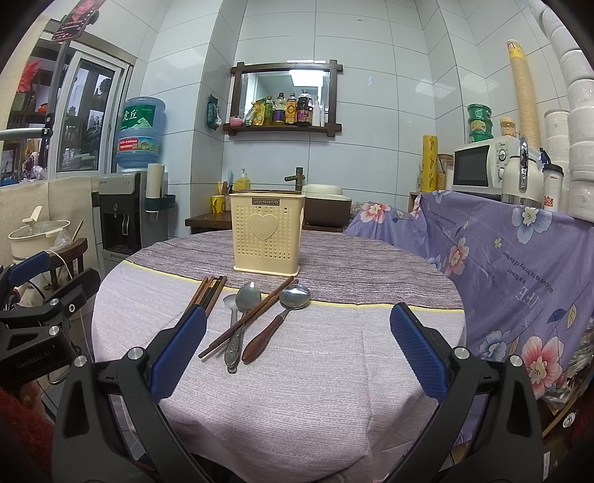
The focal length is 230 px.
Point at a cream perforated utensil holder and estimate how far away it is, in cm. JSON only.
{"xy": [267, 220], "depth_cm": 41.8}
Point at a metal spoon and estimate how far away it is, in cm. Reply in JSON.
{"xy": [296, 297], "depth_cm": 32.5}
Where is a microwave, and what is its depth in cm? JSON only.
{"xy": [479, 161], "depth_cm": 72.7}
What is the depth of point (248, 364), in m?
0.205
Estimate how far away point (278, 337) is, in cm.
25.6
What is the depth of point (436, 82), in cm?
109.8
